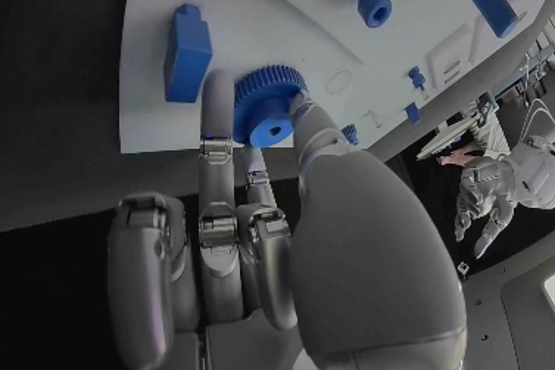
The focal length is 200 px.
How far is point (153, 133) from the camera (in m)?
0.11
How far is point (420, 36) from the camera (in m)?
0.13
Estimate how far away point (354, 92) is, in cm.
17.7
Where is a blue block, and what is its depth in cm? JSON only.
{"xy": [186, 50], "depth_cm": 5.1}
